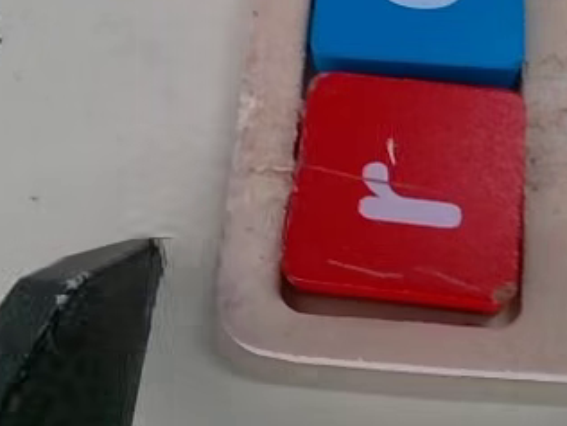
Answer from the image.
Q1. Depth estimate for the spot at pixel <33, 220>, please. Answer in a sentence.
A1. The spot at pixel <33, 220> appears at a camera distance of 10.5 cm.

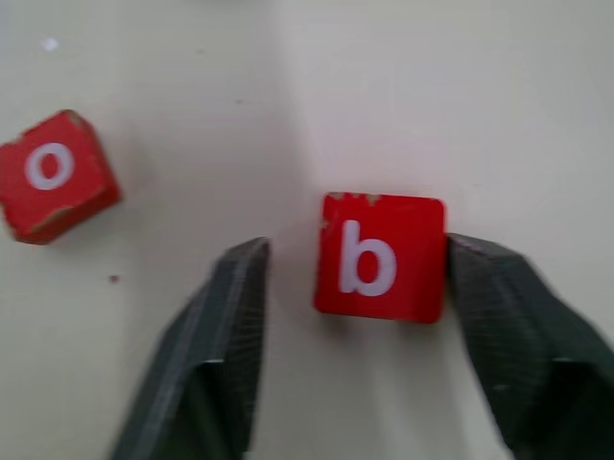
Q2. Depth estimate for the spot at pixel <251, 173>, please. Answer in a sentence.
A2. The spot at pixel <251, 173> appears at a camera distance of 11.4 cm.

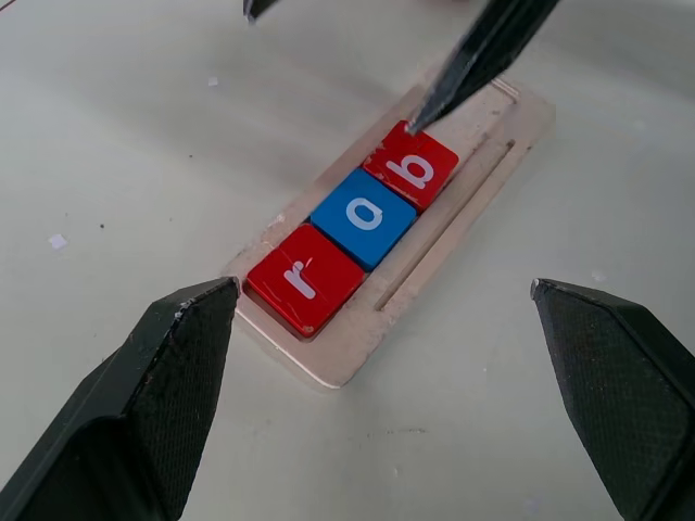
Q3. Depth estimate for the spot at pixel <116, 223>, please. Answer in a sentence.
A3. The spot at pixel <116, 223> appears at a camera distance of 15.8 cm.

